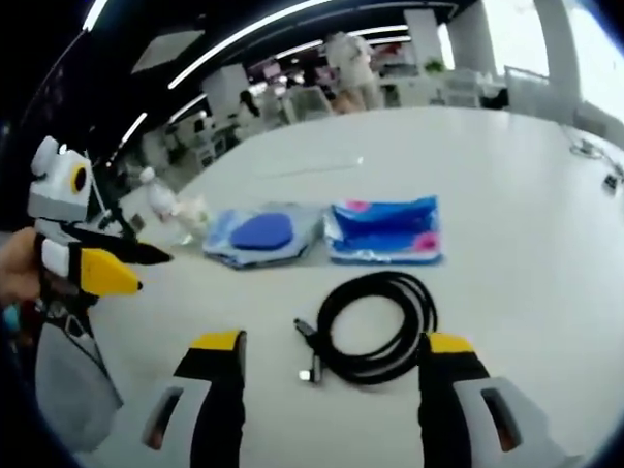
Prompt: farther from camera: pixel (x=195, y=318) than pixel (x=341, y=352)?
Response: Yes.

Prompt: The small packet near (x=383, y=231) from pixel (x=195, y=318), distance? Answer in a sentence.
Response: The distance is about 26.7 cm.

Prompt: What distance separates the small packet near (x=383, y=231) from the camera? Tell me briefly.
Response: 24.7 cm or so.

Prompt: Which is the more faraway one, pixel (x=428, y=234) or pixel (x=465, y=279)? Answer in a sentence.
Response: Pixel (x=428, y=234) is farther.

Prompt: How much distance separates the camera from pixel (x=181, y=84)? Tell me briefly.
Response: Estimated at 356.1 cm.

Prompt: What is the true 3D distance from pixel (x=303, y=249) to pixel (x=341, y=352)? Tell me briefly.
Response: Roughly 13.2 cm.

